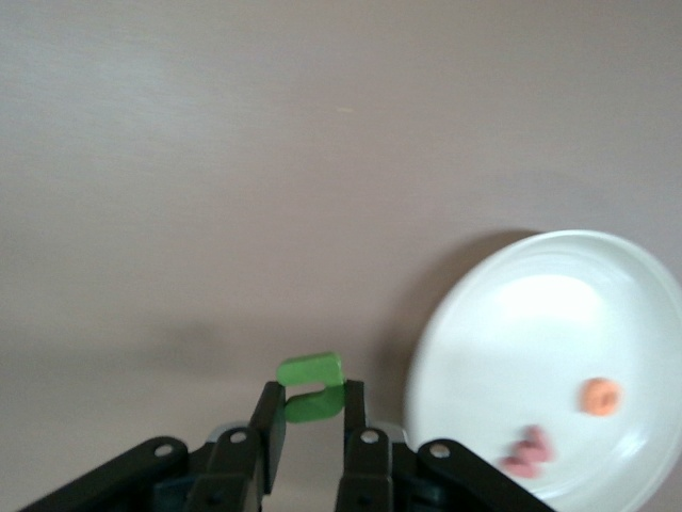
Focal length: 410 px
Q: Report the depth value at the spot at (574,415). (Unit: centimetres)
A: 27.4
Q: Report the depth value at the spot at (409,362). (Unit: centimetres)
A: 25.0
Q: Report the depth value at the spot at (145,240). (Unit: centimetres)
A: 21.5
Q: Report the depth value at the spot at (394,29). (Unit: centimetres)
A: 23.4
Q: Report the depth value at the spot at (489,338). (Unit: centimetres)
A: 25.5
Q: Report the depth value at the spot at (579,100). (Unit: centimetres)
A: 26.2
